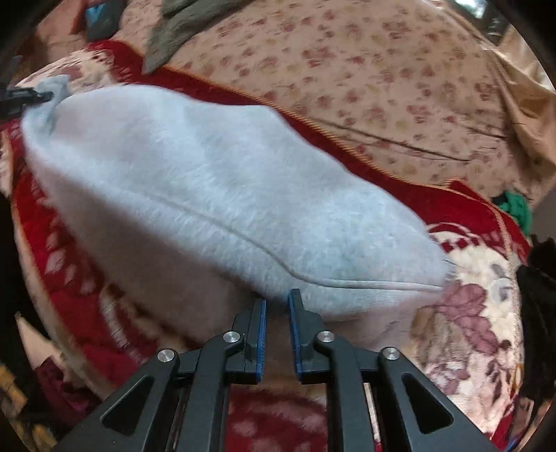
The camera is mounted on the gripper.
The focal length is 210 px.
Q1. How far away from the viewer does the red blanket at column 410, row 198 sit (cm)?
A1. 35.9 centimeters

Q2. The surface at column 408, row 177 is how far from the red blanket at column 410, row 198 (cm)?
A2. 5.3 centimeters

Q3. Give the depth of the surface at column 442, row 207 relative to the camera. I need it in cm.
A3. 31.3 centimeters

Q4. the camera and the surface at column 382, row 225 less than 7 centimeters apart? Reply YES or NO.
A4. NO

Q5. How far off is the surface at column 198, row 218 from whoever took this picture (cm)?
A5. 12.4 centimeters

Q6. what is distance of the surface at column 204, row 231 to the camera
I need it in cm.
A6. 12.0 centimeters

